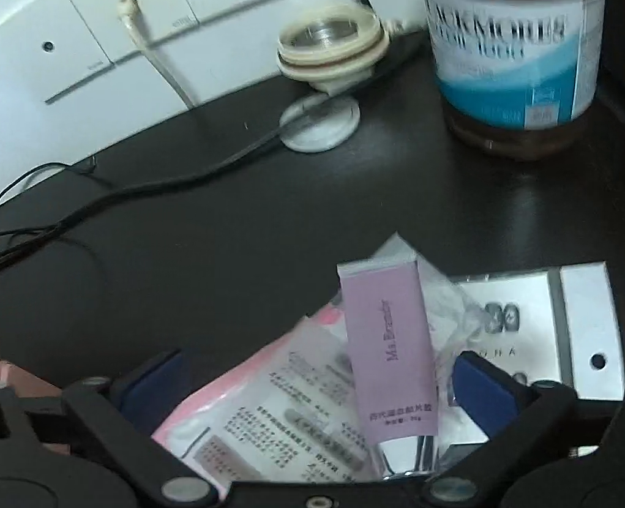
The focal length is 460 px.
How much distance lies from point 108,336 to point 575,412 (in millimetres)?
265

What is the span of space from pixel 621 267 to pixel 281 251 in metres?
0.185

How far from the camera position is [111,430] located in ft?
0.232

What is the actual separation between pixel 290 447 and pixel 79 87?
13.70 inches

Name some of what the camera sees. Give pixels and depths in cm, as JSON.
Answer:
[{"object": "brown supplement bottle", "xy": [515, 20], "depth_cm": 16.7}, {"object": "pink printed packet", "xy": [258, 418], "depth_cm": 18.7}, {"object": "tape roll", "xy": [329, 44], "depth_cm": 30.0}, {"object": "lilac tube", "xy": [390, 357], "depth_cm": 18.8}]

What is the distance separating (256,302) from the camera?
248 millimetres

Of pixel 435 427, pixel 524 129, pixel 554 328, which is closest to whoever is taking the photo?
pixel 435 427

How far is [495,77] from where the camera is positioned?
0.652ft

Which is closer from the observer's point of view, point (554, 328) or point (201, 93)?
point (554, 328)

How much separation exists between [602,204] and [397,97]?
157 millimetres

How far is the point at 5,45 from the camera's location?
0.990 feet

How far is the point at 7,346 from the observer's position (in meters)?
0.296

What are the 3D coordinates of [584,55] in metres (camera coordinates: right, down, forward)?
(0.130, -0.095, 0.178)

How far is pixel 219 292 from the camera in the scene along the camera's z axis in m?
0.259

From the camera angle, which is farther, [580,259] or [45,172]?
[45,172]

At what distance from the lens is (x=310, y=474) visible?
171 mm

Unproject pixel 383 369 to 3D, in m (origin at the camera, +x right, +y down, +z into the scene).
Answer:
(0.029, 0.048, 0.186)

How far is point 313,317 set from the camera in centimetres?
21.8
